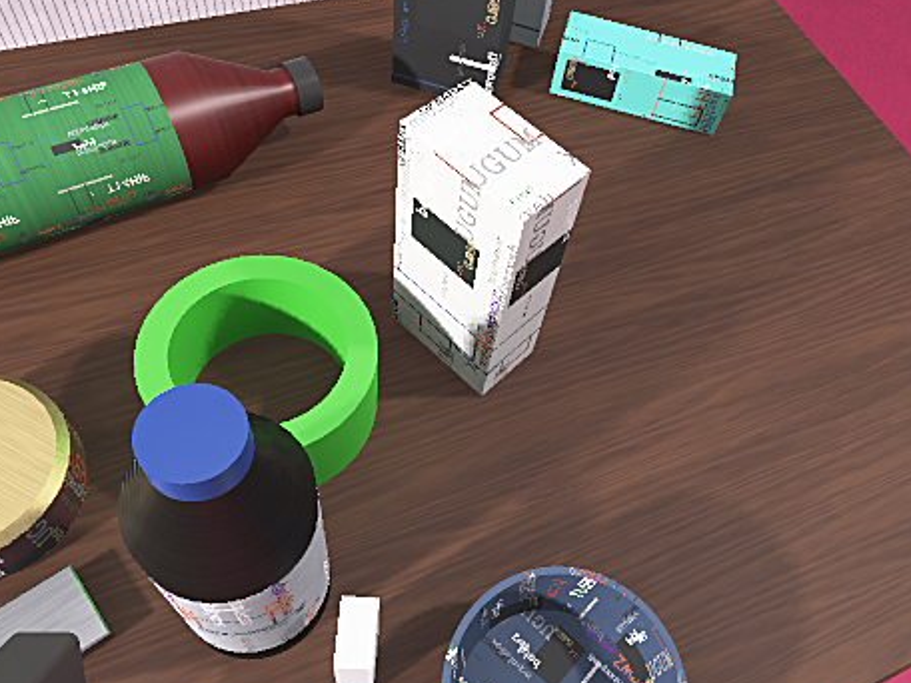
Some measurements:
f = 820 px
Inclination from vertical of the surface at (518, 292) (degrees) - 0 degrees
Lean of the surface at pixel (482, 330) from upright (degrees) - 0 degrees
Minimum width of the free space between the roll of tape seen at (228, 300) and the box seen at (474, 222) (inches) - 1.0 inches
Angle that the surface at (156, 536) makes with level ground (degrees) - 60 degrees
